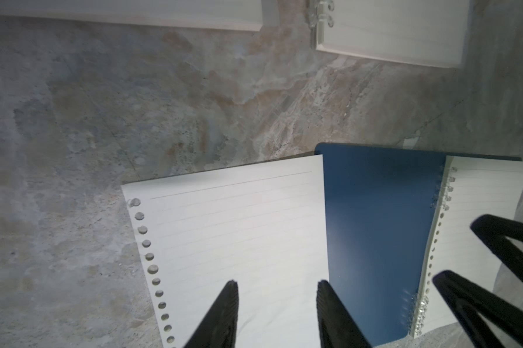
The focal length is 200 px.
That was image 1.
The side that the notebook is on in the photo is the right.
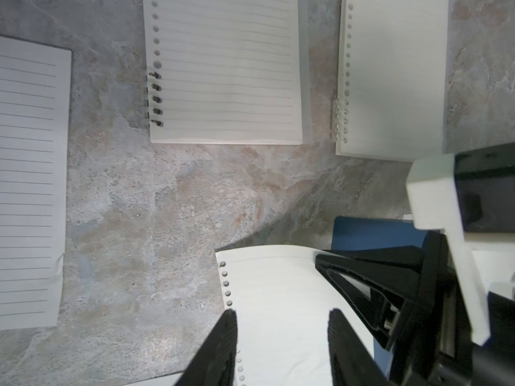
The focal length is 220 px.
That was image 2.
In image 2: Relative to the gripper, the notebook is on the right.
